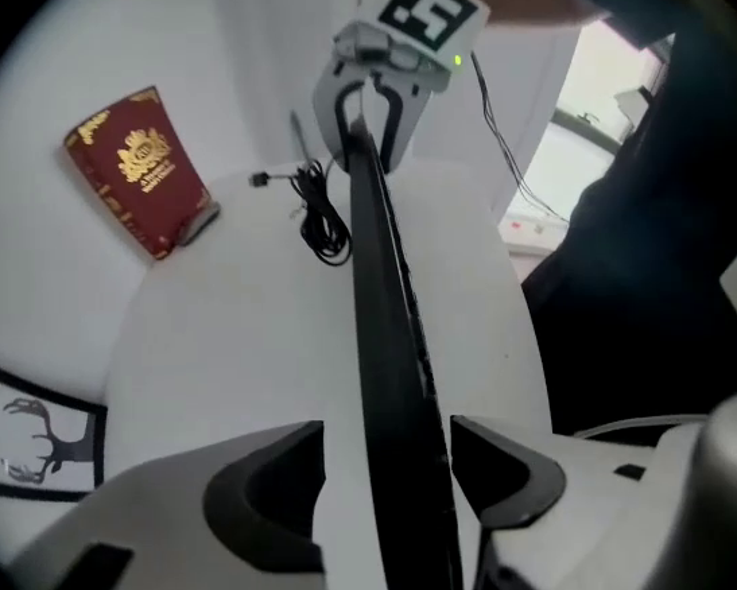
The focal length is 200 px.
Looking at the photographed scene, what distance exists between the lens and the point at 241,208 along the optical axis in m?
0.34

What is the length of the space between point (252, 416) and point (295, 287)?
0.15m

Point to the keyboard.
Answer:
(381,307)

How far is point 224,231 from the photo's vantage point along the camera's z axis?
310 mm

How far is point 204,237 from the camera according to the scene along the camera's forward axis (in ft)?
1.01

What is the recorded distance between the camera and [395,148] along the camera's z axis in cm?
18.8

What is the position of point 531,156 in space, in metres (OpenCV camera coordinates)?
(0.815, -0.740, 0.769)

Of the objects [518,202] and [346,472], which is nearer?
[346,472]

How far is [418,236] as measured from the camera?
27.6 centimetres

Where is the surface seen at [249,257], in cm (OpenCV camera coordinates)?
(-16.8, -5.5, 27.0)

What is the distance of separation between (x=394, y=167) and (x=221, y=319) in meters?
0.27

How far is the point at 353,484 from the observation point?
0.13m

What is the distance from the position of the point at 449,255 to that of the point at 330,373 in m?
0.21

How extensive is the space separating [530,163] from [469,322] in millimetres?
1197

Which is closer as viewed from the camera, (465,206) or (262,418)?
(262,418)

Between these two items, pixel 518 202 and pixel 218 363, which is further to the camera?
pixel 518 202

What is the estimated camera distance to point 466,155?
82.6 cm

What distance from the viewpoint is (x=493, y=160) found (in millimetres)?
830
